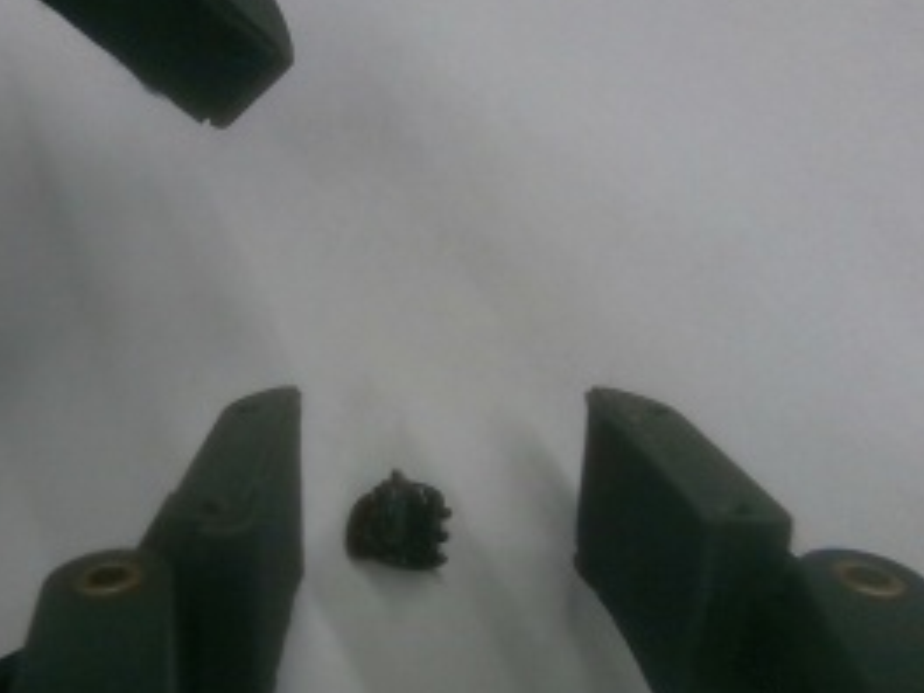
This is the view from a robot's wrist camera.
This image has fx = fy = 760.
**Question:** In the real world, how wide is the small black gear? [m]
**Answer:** 0.014 metres.

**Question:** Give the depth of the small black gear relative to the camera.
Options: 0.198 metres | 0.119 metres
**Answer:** 0.119 metres

